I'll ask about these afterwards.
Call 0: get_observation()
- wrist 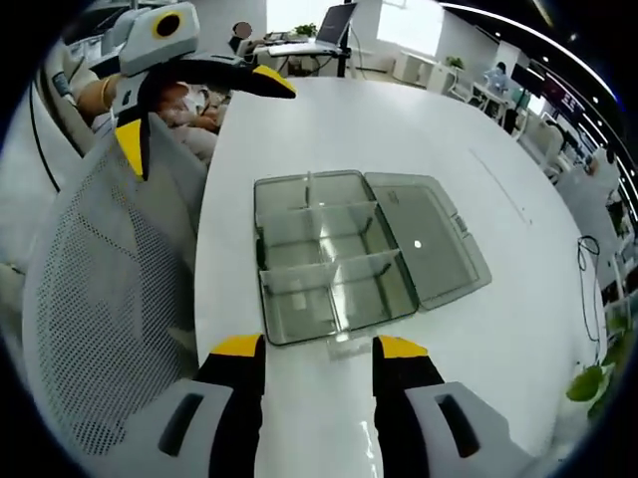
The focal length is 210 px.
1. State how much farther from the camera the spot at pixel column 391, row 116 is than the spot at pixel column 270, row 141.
9.6 cm farther.
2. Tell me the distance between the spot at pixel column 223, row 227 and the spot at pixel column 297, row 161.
My estimate is 14.4 cm.
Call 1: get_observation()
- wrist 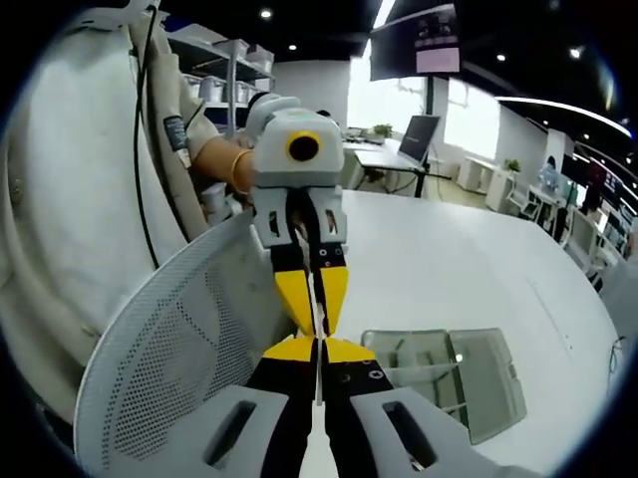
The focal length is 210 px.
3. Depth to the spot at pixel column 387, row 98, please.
Around 359.1 cm.
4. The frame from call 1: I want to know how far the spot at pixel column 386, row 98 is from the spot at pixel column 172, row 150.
It's about 482.2 cm.
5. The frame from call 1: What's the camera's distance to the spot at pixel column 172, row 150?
It's 20.4 cm away.
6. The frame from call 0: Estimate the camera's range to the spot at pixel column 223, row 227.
Maybe 22.5 cm.
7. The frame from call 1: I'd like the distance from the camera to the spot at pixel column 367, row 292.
33.9 cm, roughly.
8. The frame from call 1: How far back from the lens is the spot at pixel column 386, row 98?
Somewhere near 359.9 cm.
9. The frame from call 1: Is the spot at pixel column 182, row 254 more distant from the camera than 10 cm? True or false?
True.
